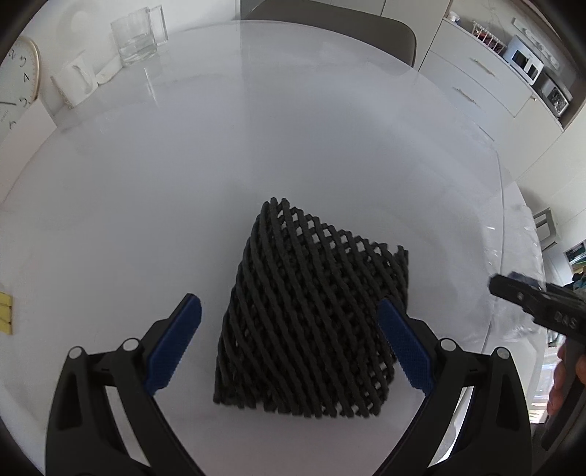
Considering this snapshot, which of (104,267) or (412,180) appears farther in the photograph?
(412,180)

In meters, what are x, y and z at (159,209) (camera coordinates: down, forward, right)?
(-0.023, 0.157, -0.103)

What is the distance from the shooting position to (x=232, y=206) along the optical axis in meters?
0.164

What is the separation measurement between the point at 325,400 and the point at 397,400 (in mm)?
69

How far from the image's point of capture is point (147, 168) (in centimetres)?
17.1

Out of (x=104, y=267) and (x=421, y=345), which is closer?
(x=421, y=345)

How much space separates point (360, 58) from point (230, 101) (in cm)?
28.9

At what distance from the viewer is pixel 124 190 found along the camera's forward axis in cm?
16.1

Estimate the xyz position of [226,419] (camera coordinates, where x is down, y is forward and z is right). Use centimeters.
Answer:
(11.7, 10.7, -4.0)

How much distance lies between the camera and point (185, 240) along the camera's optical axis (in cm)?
15.0

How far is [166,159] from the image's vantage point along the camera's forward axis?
17.7 centimetres

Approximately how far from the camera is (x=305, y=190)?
175 millimetres

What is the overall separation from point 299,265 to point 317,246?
0.015m

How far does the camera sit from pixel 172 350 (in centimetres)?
7.5

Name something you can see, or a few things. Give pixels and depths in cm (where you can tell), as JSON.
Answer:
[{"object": "black lattice basket", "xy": [311, 314], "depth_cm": 11.4}, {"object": "wall clock", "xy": [18, 80]}, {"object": "glass jug", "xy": [139, 37]}, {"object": "white holder", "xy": [73, 84]}, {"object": "white round table", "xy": [256, 146], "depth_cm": 18.9}]

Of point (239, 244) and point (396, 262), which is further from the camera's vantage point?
point (239, 244)

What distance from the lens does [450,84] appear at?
1.003 meters

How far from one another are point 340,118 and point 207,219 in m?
0.175
